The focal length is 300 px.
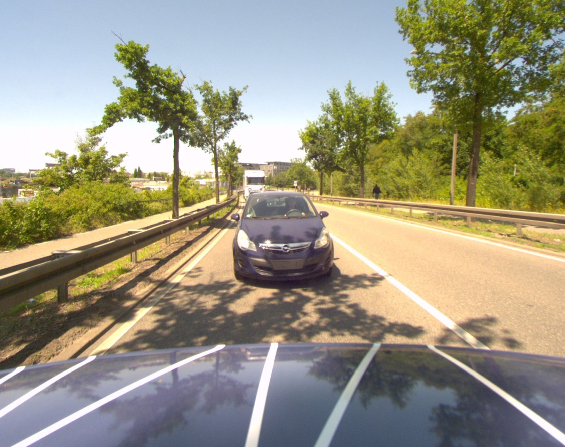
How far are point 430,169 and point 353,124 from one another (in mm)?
14721

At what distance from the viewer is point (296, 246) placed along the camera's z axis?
15.6 feet

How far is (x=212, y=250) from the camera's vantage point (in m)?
8.50

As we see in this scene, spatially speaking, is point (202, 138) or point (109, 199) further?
point (202, 138)

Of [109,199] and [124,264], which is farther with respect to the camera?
[109,199]

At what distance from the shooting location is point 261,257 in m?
4.71

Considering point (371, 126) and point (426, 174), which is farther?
point (426, 174)

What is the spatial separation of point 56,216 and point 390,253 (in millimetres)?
9734

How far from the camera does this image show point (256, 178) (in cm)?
3964

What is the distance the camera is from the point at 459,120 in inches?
415

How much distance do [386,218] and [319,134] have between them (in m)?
23.4

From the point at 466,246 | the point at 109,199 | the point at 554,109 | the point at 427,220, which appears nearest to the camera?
the point at 466,246

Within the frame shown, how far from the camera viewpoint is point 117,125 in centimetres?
912

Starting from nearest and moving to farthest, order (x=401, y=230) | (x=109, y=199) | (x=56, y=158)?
(x=401, y=230) < (x=109, y=199) < (x=56, y=158)

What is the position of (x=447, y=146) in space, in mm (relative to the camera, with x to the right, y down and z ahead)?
(18129, -8470, 33167)

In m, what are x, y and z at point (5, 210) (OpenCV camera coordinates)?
(-6.87, -0.33, 7.36)

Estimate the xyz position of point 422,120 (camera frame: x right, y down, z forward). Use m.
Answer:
(16.76, -12.41, 35.71)

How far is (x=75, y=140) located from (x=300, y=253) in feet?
55.4

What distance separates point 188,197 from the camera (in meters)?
25.2

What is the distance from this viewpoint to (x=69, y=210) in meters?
10.0

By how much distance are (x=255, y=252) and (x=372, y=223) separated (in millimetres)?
9924

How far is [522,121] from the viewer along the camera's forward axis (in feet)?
74.1

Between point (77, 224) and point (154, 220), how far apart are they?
5012 mm
